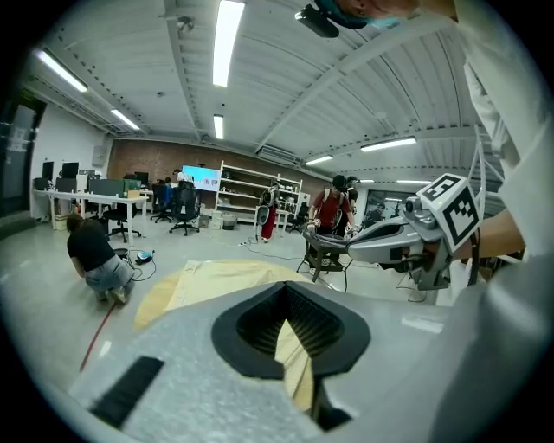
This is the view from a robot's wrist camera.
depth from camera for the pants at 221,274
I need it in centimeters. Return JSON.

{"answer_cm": 45.0}

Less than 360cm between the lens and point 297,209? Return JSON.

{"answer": false}

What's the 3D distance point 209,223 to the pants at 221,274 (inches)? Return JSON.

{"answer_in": 148.7}

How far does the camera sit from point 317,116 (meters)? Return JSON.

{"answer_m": 2.260}

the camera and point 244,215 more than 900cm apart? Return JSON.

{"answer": false}

